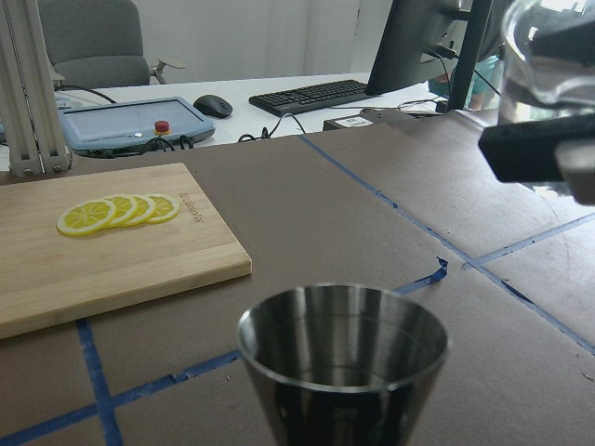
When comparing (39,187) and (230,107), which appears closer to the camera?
(39,187)

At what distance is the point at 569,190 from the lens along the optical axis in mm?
132

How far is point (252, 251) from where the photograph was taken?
1.546 ft

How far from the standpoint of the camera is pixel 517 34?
0.135 m

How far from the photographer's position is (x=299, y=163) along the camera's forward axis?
67.2 cm

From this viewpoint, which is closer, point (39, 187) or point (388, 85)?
point (39, 187)

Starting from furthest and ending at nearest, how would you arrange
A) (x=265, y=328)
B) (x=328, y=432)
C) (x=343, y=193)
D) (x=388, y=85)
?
(x=388, y=85)
(x=343, y=193)
(x=265, y=328)
(x=328, y=432)

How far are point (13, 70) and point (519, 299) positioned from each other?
0.603m

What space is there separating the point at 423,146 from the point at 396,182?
0.571 feet

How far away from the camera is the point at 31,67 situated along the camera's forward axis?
48.9 centimetres

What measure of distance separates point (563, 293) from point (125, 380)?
1.439ft

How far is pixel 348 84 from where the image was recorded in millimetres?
1410

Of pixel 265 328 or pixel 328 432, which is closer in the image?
pixel 328 432

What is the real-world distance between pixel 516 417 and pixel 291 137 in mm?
551

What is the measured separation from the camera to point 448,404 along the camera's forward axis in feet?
1.089

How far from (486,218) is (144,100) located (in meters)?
0.834

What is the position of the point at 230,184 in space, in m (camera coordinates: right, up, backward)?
(-0.093, 0.056, -0.593)

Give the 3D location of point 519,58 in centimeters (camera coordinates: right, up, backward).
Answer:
(6.9, 5.2, -13.5)

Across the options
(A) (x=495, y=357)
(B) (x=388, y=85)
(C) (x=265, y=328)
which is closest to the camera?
(C) (x=265, y=328)

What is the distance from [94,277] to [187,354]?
117 millimetres

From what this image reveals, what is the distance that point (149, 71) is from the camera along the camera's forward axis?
204.3 cm

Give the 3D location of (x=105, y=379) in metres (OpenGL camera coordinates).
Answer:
(-0.144, -0.115, -0.322)

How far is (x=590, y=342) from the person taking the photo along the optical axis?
40.3cm
